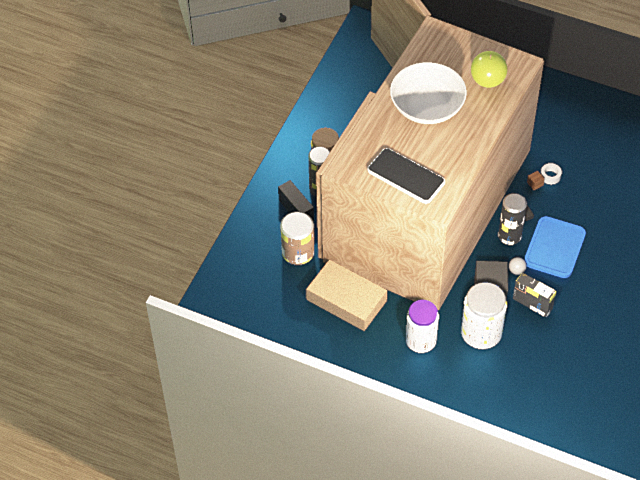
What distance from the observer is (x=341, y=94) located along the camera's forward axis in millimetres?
3874

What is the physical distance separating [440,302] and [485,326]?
0.523ft

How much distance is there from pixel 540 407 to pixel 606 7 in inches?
89.66

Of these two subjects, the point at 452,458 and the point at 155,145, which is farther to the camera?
the point at 155,145

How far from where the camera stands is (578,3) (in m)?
5.30

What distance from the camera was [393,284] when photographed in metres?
3.52

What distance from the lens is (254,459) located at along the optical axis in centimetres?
376.4

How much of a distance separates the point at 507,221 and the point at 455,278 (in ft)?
0.57

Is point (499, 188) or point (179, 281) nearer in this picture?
point (499, 188)

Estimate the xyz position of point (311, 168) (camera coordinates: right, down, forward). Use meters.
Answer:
(-0.019, -0.164, 3.612)

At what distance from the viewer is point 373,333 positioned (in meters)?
3.48

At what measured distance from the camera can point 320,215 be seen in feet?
11.34

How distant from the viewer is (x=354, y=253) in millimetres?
3499

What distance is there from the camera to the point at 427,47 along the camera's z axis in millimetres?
3529

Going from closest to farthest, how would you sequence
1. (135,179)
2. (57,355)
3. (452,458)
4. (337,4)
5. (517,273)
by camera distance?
1. (452,458)
2. (517,273)
3. (57,355)
4. (135,179)
5. (337,4)

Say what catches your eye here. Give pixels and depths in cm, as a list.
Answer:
- phone (406, 175): 331.6 cm

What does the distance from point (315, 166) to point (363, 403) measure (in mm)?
598

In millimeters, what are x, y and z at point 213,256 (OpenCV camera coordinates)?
(-244, 38, 3606)
